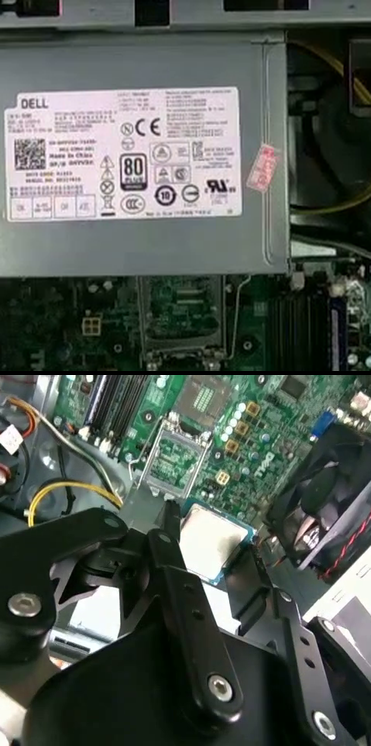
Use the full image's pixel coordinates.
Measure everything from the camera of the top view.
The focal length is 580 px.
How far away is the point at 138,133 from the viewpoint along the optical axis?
19.0cm

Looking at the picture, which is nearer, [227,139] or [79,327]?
[227,139]

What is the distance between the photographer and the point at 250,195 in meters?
0.193

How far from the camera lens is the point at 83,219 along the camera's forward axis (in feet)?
0.616

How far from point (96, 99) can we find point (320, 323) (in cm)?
20.6

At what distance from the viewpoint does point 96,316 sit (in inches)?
12.80

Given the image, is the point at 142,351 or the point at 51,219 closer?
the point at 51,219

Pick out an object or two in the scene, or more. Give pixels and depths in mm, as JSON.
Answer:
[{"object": "power supply", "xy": [93, 163], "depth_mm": 189}, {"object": "socket", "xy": [182, 325], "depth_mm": 330}]

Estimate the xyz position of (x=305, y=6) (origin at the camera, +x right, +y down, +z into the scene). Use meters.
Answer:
(0.037, -0.056, 0.187)

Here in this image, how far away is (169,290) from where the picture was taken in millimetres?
331

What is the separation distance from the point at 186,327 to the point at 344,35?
194 millimetres

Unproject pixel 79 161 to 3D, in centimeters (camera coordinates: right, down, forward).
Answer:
(-3.5, -0.8, 18.8)

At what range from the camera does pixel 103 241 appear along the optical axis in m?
0.188

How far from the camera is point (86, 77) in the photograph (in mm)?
189

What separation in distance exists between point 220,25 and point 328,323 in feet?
0.667

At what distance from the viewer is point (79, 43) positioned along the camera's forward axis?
0.622 ft

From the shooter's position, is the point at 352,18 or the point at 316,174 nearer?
the point at 352,18

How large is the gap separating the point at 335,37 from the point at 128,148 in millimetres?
80
